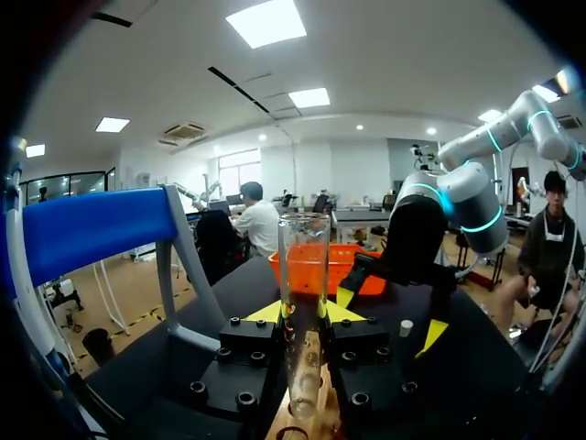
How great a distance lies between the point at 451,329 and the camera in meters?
0.249

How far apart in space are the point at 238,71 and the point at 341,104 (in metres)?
1.979

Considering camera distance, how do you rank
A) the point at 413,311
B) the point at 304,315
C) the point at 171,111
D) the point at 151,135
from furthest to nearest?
1. the point at 151,135
2. the point at 171,111
3. the point at 413,311
4. the point at 304,315

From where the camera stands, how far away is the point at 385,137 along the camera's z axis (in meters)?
4.592

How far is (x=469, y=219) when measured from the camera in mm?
245

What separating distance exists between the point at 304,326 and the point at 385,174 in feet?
17.779

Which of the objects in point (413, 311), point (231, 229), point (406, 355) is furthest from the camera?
point (231, 229)

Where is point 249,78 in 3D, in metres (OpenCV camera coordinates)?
(-0.699, -1.991, 1.922)

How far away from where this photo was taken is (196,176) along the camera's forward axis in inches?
201.10

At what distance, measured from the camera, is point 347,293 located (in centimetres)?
19.2

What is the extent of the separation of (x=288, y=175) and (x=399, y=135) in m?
3.249

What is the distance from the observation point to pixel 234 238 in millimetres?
1355

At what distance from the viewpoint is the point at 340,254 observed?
1.835 feet

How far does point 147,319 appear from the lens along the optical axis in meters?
1.288

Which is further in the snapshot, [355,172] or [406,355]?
[355,172]

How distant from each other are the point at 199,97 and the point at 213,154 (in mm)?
3308

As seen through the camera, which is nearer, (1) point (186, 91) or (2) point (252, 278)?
(2) point (252, 278)

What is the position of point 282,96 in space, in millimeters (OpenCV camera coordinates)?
(-323, -2131, 2587)

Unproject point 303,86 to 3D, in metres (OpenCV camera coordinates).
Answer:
(0.014, -2.104, 2.305)

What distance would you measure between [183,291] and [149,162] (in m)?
3.561

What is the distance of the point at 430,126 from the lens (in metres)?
3.191

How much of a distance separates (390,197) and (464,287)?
3.203 m
